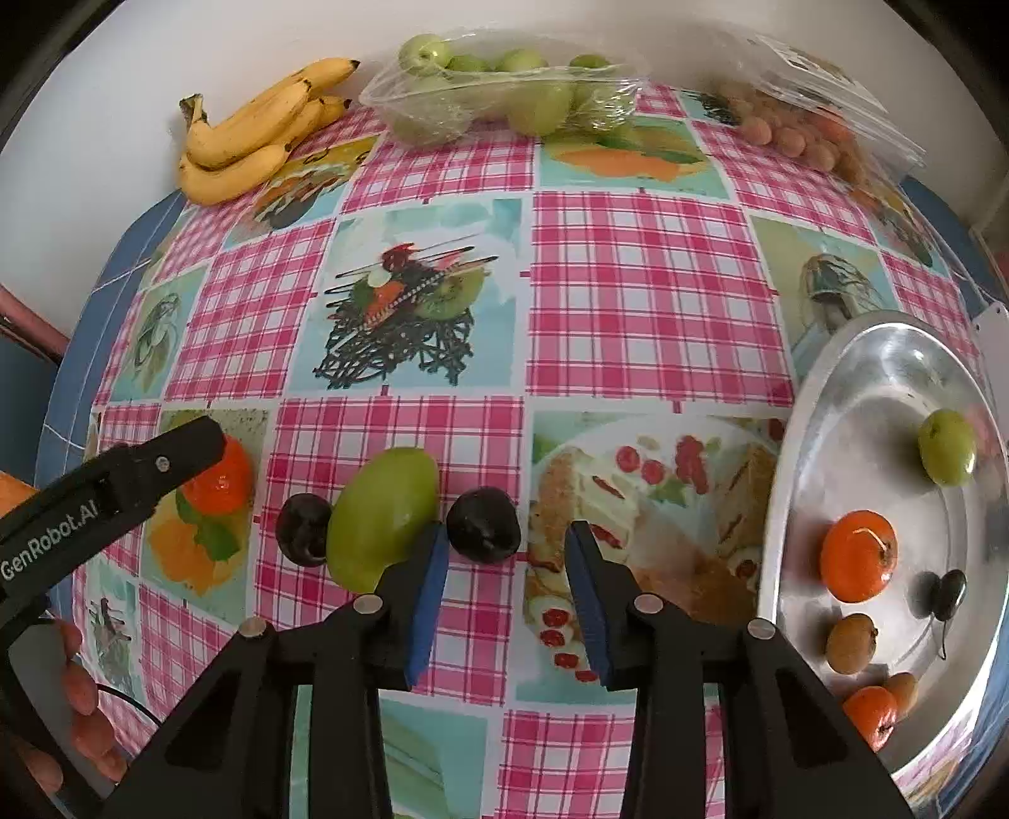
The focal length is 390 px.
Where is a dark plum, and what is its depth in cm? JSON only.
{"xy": [484, 525], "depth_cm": 12.4}
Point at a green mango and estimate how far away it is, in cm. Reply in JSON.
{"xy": [382, 517], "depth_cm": 11.6}
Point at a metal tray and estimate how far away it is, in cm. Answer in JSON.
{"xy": [814, 404], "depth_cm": 10.6}
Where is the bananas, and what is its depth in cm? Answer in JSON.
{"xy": [253, 145], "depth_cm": 21.7}
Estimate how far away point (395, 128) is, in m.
0.196
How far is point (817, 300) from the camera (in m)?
0.148
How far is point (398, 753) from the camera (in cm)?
11.9
